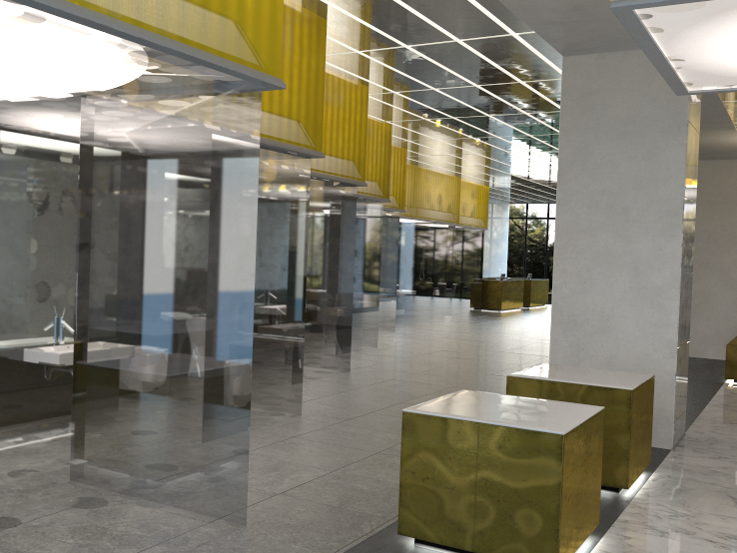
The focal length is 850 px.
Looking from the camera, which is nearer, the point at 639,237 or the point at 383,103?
the point at 639,237

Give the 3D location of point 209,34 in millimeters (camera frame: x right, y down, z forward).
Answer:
(-1213, -1863, 6432)

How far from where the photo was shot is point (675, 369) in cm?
1227

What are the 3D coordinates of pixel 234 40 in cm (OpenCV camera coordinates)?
(-107, -189, 674)

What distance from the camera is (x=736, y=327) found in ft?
81.6

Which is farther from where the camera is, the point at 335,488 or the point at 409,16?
the point at 409,16

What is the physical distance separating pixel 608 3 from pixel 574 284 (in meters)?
4.10

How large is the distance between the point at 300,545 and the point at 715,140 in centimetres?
1724

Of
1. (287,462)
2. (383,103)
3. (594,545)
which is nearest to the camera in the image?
(594,545)

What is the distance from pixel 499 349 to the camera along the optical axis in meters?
24.3

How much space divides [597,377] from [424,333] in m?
17.9

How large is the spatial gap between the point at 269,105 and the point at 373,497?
5389 mm

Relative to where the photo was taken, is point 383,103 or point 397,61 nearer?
point 397,61

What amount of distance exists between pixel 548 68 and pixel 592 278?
5066mm

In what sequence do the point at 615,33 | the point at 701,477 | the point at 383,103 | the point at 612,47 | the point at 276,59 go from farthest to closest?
the point at 383,103, the point at 612,47, the point at 615,33, the point at 701,477, the point at 276,59

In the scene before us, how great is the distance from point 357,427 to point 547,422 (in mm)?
5369

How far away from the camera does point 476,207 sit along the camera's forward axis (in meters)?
40.5

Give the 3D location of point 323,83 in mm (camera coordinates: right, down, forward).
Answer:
(-682, -2861, 12695)

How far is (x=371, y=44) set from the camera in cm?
1422

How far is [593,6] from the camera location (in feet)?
33.9

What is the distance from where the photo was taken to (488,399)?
811 cm

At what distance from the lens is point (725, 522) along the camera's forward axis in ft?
29.3

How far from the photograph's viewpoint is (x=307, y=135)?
12.3 m
